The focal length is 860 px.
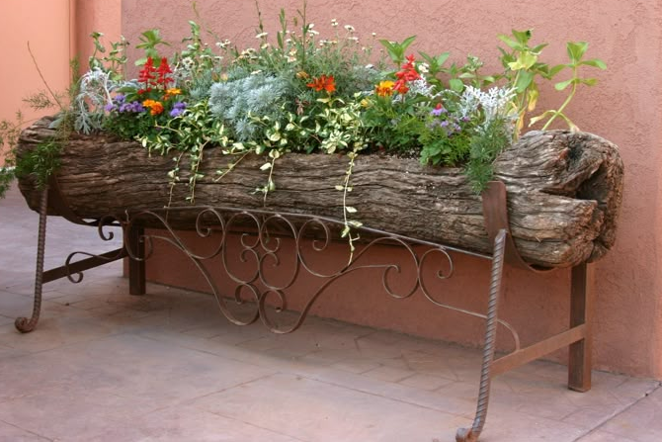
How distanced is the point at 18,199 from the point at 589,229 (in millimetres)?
7570

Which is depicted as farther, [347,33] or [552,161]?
[347,33]

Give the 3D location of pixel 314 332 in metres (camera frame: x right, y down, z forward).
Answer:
(-0.08, 0.55, 4.23)

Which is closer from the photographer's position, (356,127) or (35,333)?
(356,127)

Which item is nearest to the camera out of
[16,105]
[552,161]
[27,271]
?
[552,161]

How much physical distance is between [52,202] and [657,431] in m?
2.95

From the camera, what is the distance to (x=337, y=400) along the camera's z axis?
3250mm

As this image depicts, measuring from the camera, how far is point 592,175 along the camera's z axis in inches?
119

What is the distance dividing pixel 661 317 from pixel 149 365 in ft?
7.00

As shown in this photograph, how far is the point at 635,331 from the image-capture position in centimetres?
354

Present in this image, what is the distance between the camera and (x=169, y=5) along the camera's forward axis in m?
5.15

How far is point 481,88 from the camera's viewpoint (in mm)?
3786

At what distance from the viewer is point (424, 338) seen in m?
4.12

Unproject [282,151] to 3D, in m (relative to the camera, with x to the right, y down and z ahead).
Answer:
(-0.20, -0.29, 3.54)

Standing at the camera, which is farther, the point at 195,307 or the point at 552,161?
the point at 195,307

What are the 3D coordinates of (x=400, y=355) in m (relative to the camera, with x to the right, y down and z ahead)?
(0.31, 0.60, 3.85)

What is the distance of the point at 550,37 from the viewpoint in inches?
144

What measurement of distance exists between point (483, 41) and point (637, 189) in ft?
3.14

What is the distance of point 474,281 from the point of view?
3922 mm

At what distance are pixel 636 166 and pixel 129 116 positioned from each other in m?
2.27

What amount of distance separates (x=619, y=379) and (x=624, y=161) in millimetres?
891

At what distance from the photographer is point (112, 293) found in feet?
16.6

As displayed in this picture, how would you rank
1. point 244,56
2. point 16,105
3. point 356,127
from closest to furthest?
point 356,127 → point 244,56 → point 16,105
